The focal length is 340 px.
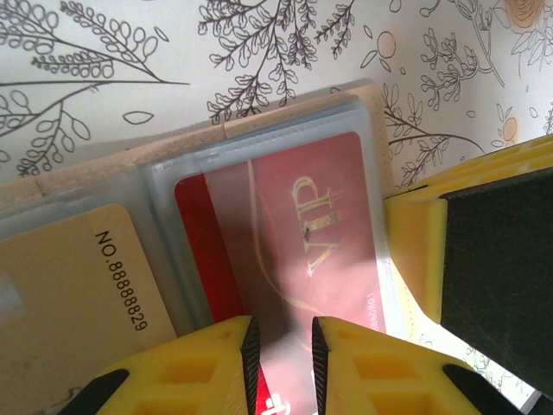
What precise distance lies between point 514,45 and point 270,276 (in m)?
0.162

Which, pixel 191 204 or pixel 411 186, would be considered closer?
pixel 191 204

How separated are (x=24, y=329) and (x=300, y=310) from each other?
0.066 metres

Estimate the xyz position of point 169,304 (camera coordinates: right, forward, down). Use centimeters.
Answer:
(-2.6, 8.1, 2.3)

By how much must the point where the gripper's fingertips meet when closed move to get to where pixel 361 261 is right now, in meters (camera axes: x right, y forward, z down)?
(0.025, 0.015, -0.017)

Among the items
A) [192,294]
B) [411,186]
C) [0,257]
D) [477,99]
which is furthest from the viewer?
[477,99]

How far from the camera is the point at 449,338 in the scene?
6.52 inches

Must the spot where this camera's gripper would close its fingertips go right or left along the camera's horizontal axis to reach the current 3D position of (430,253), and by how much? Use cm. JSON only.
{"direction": "right", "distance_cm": 3.8}

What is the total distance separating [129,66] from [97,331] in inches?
2.34

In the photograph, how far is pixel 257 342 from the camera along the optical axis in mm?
85

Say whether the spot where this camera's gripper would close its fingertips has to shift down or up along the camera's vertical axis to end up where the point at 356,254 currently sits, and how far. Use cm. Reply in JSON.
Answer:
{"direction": "up", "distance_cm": 2.0}

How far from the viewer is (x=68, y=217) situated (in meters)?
0.067

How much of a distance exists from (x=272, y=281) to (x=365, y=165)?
0.148ft

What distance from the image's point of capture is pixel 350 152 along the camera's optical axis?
10.0 centimetres

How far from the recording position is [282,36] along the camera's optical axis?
9.5 centimetres

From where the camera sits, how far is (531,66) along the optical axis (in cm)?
16.8

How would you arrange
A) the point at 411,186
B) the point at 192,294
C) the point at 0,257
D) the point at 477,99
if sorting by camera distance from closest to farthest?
the point at 0,257, the point at 192,294, the point at 411,186, the point at 477,99

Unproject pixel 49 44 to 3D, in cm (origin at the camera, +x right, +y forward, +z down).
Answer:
(-4.7, 6.8, -3.4)

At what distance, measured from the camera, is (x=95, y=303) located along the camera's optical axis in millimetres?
71

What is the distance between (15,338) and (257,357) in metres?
0.053

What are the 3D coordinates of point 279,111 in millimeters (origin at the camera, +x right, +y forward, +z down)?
(0, 98, -28)

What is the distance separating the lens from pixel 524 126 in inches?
6.82

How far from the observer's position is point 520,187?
0.069 meters

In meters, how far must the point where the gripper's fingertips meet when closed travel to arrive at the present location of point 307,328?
0.011

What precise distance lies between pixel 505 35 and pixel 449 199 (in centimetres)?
12.2

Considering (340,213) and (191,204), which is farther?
(340,213)
